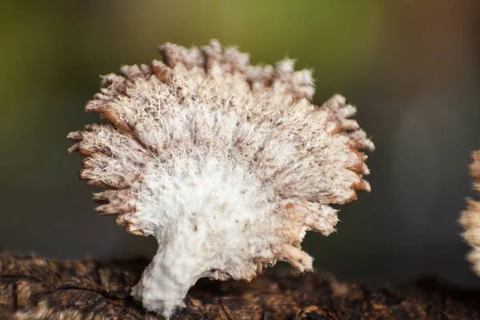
The distance between the lens and the fan-shaped mushroom cap located at (x=219, y=163) is 5 centimeters.
